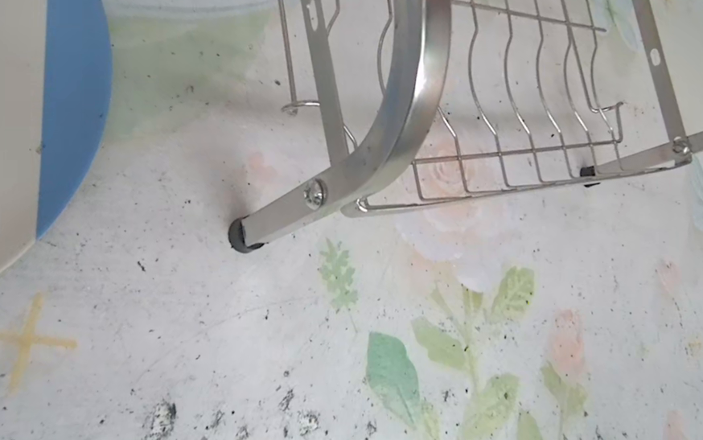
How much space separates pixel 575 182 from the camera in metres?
0.421

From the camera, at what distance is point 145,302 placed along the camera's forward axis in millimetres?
234

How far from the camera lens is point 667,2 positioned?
616 mm

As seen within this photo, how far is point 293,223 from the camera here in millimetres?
212

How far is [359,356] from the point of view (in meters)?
0.290

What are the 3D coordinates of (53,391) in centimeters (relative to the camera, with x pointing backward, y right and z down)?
(-21.1, -11.0, 5.9)

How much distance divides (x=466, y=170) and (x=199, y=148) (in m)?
0.181

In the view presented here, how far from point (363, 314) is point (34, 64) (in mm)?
186

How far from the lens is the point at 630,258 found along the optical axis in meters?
0.462

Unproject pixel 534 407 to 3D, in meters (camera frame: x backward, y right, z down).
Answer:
(-0.361, 0.121, 0.114)

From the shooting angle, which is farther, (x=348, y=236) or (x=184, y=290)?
(x=348, y=236)

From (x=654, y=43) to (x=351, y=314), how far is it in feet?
0.954

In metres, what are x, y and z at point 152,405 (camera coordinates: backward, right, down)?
(-0.230, -0.080, 0.070)

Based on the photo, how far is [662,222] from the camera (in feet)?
1.674

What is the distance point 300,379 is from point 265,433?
1.07 inches

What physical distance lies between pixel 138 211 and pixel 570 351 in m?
0.309

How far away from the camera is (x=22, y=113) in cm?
21.8

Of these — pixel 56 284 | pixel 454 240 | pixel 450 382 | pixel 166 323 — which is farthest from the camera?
pixel 454 240

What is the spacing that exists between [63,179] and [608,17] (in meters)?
0.510

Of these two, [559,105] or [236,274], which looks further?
[559,105]

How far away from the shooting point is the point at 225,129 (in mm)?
267

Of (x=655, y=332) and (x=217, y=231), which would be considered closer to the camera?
(x=217, y=231)

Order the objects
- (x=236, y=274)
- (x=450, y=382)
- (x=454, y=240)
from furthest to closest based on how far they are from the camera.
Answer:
(x=454, y=240) → (x=450, y=382) → (x=236, y=274)
